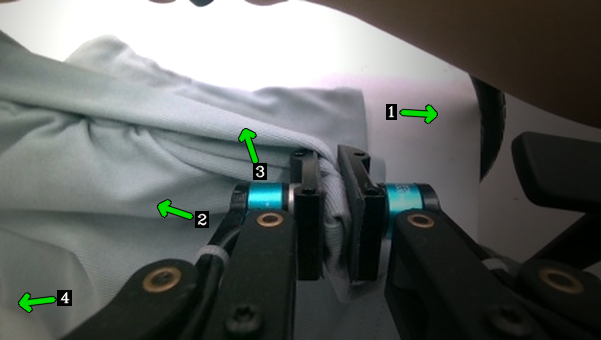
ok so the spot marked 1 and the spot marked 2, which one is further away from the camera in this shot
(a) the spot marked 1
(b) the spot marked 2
a
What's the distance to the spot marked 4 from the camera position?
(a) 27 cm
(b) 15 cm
b
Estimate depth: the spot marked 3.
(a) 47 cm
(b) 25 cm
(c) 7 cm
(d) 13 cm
d
